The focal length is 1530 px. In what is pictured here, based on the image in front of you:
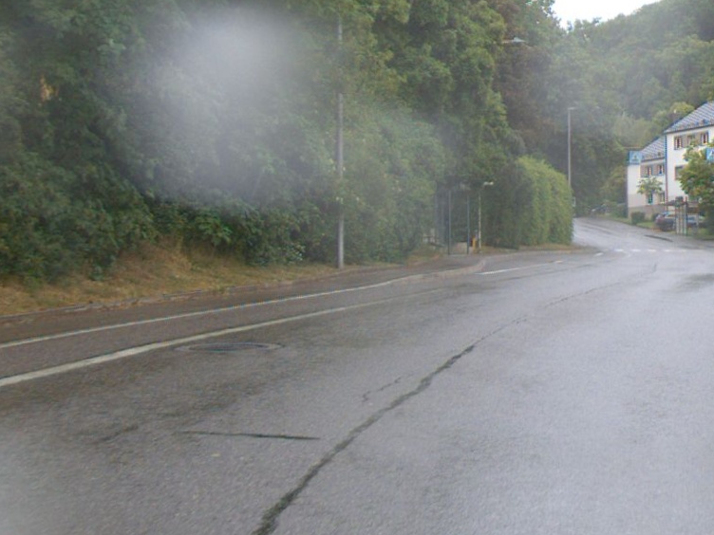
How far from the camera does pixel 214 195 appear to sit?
27745mm

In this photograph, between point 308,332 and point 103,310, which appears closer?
point 308,332

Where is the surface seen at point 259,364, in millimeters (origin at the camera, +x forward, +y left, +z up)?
(14567, 883, -856)

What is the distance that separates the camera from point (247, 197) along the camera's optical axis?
2881 cm

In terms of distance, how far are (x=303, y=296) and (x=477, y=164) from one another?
780 inches

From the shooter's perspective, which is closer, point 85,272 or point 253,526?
point 253,526

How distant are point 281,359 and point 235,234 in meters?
14.3

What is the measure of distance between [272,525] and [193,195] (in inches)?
822

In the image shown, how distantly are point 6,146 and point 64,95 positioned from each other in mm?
1029

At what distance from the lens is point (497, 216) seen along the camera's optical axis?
65421mm

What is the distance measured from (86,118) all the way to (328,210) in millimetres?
11330

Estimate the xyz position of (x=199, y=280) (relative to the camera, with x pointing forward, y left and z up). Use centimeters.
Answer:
(2597, 255, -20)

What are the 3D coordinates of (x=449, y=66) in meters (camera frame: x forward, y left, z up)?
(43.19, -2.57, 5.38)

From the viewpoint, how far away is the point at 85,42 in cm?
2169

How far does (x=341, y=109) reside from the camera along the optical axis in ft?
97.2

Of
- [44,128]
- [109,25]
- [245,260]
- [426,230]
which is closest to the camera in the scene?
[109,25]

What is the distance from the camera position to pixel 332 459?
9.05m

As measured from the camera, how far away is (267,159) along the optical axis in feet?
89.7

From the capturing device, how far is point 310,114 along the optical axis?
29.8m

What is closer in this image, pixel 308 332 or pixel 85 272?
pixel 308 332

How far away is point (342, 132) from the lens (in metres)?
32.5

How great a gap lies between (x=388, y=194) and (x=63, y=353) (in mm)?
18514

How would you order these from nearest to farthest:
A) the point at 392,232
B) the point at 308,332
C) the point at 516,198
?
the point at 308,332 < the point at 392,232 < the point at 516,198
